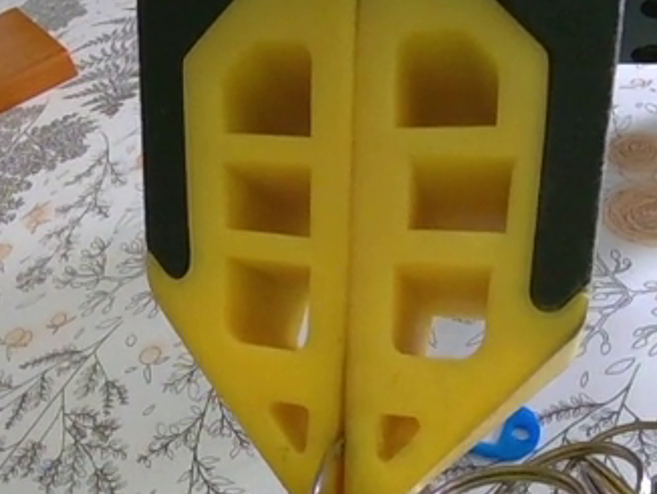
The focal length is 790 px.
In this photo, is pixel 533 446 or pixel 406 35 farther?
pixel 533 446

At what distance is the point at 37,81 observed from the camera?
50.5 cm

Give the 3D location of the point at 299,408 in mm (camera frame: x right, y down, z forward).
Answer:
(-4, 19, 93)

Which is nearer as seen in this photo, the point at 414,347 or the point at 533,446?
the point at 414,347

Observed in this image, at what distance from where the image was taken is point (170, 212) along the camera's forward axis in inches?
3.67

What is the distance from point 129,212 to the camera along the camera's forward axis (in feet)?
1.28

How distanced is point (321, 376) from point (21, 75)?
1.552 feet

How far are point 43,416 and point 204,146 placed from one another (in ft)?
0.79

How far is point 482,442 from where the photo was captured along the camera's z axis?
0.822 ft

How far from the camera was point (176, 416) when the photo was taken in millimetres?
286

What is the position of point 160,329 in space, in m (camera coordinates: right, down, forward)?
(-0.070, 0.034, 0.322)

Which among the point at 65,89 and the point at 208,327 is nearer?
the point at 208,327

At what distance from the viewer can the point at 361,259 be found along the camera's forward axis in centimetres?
8.6

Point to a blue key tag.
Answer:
[506,432]

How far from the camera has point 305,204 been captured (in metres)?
0.09

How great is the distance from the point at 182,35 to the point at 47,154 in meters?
0.39

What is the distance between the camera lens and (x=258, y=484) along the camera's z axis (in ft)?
0.85
